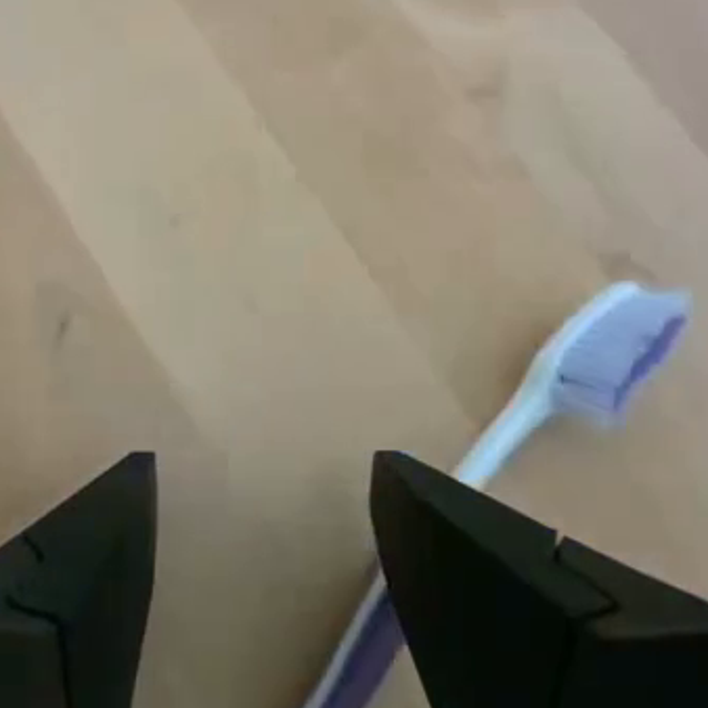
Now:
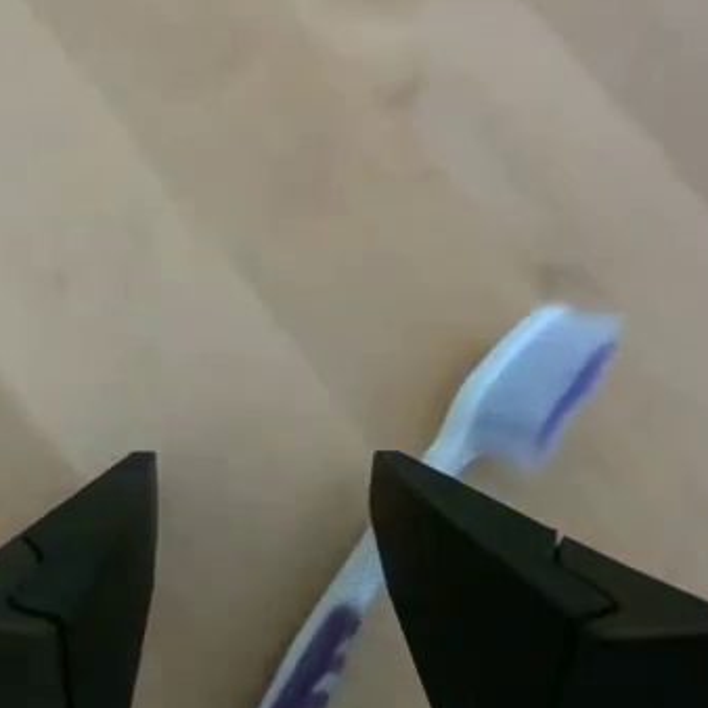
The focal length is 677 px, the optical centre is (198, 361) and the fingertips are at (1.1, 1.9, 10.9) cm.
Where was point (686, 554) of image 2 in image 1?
out of view
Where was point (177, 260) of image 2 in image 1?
[282, 217]
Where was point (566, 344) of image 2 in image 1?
[640, 315]
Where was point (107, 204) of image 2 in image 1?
[222, 159]
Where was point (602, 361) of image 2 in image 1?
[672, 333]
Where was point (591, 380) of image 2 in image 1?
[663, 349]
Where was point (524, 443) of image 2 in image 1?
[599, 404]
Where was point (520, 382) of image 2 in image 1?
[597, 347]
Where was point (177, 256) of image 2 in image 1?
[282, 213]
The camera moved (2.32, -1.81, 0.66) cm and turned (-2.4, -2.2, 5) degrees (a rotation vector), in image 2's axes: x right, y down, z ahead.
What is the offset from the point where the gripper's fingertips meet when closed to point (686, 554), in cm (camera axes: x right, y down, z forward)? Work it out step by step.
Match in image 1: out of view, so can't triangulate
Depth ≈ 12.2 cm
Right of the camera = (x − centre x) × depth / focal length = (686 − 198) × 12.2 / 677 = 8.8 cm
Down from the camera = (y − centre y) × depth / focal length = (554 − 361) × 12.2 / 677 = 3.5 cm
From the fingertips = (right, down, depth) − fingertips = (8.8, 3.5, 12.2) − (1.1, 1.9, 10.9) = (7.7, 1.6, 1.3) cm
Would the fingertips close on that exact spot? no
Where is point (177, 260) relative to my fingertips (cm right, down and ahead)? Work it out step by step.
Match in image 1: (282, 217)
Lens distortion: small
With the camera's turn undone = (282, 217) rotated by (2.4, 2.2, -5) degrees = (295, 178)
Disparity in x = 295 − 177 = 118 px
Pixels from centre = 295 − 198 = 97 px
Depth = (focal length × move right − pixels from centre × move ahead) / disparity = (677 × 2.32 − 97 × 0.66) / 118 = (1570.64 − 64.02) / 118 = 1506.62 / 118 = 12.8 cm
Right of the camera = (x − centre x) × depth / focal length = (177 − 198) × 12.8 / 677 = -0.4 cm
Down from the camera = (y − centre y) × depth / focal length = (260 − 361) × 12.8 / 677 = -1.9 cm
From the fingertips = (right, down, depth) − fingertips = (-0.4, -1.9, 12.8) − (1.1, 1.9, 10.9) = (-1.5, -3.8, 1.9) cm
Would the fingertips close on that exact spot? no
